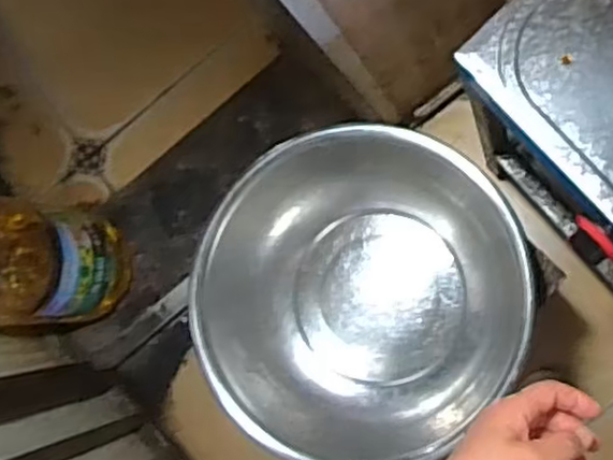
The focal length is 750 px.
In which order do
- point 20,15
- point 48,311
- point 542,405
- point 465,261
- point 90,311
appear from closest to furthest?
1. point 542,405
2. point 465,261
3. point 48,311
4. point 90,311
5. point 20,15

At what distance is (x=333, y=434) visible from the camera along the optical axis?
2.777 feet

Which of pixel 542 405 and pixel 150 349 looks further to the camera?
pixel 150 349

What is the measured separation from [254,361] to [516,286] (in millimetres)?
300

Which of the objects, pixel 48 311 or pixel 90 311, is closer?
pixel 48 311

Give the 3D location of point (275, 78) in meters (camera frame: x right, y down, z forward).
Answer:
(-0.051, -0.268, 1.362)

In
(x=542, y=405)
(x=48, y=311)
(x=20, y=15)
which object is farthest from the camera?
(x=20, y=15)

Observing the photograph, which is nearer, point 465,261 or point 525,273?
point 525,273

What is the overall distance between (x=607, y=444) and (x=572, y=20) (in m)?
0.804

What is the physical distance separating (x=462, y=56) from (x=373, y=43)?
296 mm

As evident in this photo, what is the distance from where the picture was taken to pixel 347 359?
0.861m

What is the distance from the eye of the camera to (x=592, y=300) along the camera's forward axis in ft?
4.035

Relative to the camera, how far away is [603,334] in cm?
122.8

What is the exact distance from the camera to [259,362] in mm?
839

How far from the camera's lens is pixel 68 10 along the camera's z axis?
1595mm

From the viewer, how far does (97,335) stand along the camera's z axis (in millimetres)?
1531

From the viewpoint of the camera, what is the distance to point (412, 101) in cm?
120.2

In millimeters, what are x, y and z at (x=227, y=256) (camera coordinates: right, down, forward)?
(-82, 29, 817)

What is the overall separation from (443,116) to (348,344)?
60.3 centimetres

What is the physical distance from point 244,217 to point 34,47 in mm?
990

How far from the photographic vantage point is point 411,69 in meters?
1.092

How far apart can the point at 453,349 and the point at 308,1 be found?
1.332 feet

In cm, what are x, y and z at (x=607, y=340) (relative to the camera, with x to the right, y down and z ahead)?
(51.5, 18.9, 122.4)
